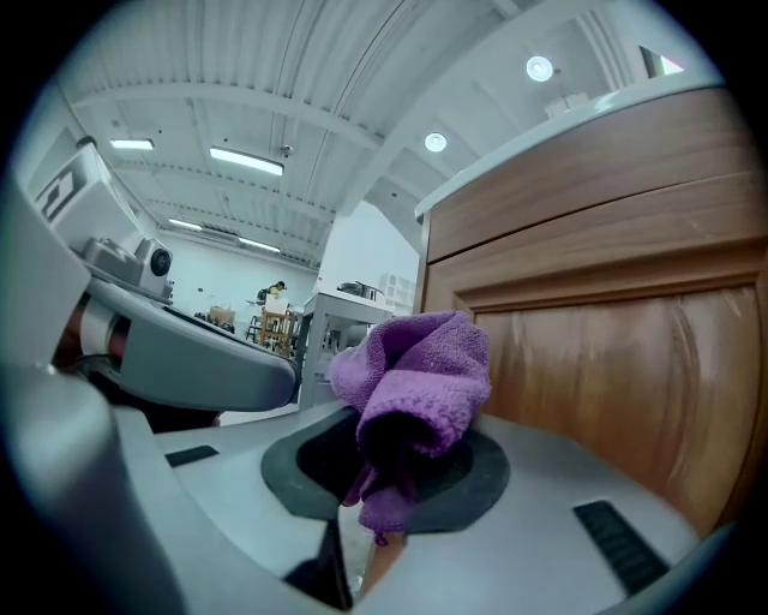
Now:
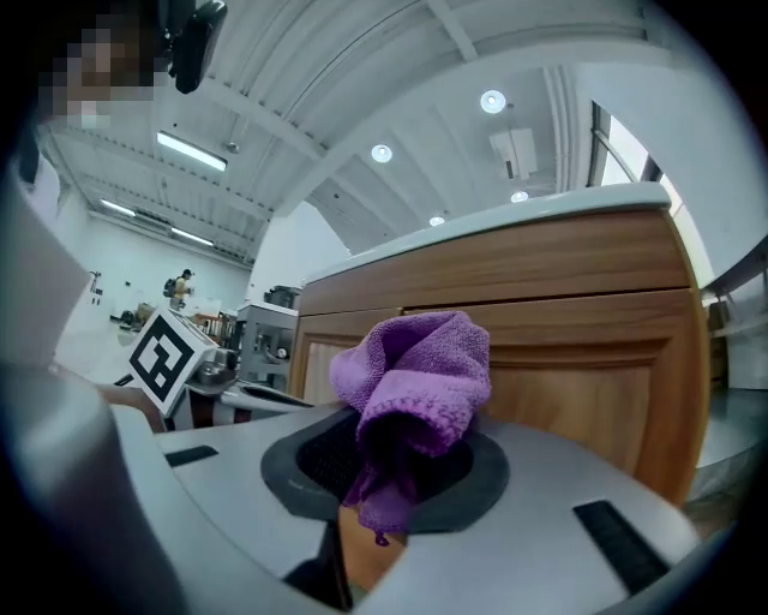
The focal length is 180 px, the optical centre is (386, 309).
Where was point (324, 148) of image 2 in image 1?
[380, 137]
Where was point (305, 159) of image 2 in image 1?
[362, 151]
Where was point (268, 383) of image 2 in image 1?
hidden
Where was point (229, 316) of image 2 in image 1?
[296, 313]
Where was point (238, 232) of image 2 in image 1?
[303, 237]
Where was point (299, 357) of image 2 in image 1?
hidden
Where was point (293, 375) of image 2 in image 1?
hidden
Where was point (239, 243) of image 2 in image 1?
[305, 248]
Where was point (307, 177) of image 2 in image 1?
[366, 170]
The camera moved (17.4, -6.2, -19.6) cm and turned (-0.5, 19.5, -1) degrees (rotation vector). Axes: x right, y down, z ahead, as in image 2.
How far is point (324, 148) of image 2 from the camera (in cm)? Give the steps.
Match in image 1: (380, 137)
Lens distortion: too large to triangulate
Depth ≈ 176.8 cm
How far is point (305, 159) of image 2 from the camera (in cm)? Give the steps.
Match in image 1: (362, 151)
Lens distortion: too large to triangulate
Depth ≈ 196.9 cm
